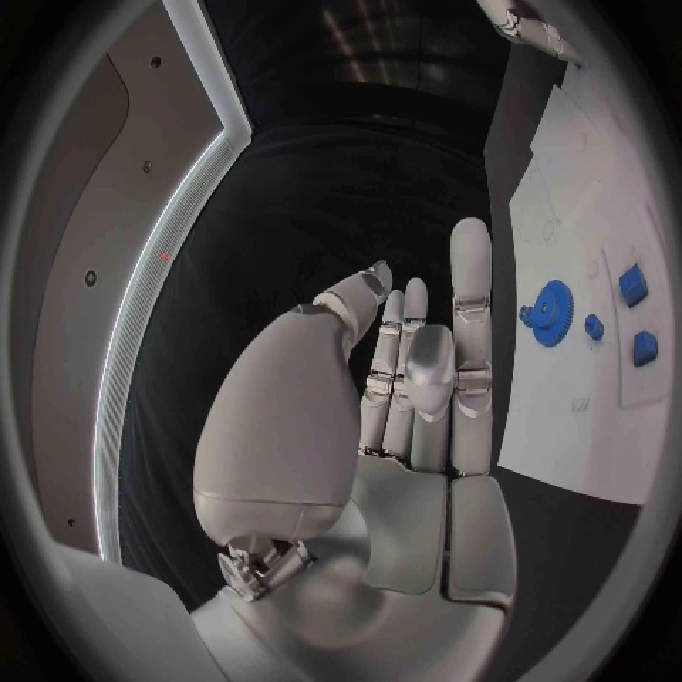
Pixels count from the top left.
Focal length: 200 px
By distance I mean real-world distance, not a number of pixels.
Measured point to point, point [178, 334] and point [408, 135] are 138.0 centimeters apart.
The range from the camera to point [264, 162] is 90.0 centimeters.
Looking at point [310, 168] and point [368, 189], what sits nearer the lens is point [368, 189].
